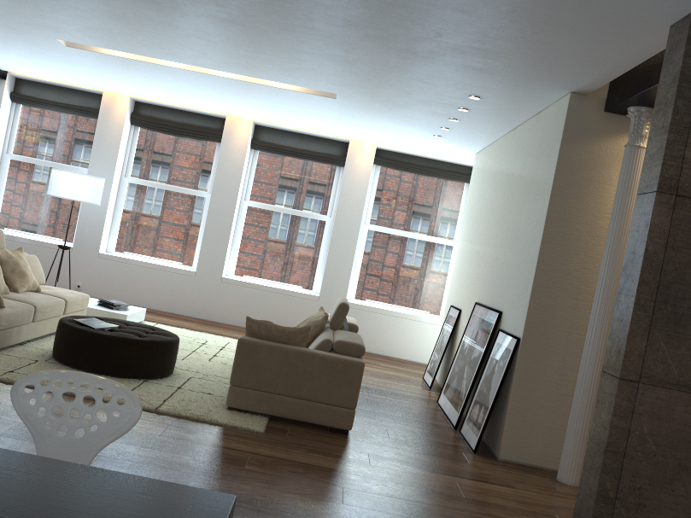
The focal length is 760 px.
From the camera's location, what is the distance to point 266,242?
1137cm

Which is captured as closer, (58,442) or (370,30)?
(58,442)

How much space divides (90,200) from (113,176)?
3.81 feet

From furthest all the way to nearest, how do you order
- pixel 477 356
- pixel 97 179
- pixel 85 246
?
pixel 85 246
pixel 97 179
pixel 477 356

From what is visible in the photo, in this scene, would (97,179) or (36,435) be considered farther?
(97,179)

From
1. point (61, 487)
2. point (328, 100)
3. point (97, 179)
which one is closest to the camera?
point (61, 487)

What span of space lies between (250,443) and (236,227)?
6.54m

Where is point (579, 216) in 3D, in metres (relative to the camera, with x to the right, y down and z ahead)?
(1.86, -0.34, 6.09)

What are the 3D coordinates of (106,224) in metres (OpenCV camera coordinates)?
(-3.53, -0.50, 11.07)

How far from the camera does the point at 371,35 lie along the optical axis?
5.56 meters

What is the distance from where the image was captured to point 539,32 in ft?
15.7

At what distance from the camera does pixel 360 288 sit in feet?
37.4

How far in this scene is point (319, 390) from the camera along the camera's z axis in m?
5.84

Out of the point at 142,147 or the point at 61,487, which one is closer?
the point at 61,487

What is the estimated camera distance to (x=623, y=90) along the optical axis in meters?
5.72

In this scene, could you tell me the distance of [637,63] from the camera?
505cm

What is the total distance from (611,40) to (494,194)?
145 inches

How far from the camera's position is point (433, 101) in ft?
24.3

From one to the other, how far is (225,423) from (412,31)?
10.1 feet

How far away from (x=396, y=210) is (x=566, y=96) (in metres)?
5.39

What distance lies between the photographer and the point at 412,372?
9.99m

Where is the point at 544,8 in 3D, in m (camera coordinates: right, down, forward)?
(1.15, -1.44, 4.38)

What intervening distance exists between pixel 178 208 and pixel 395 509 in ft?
25.6
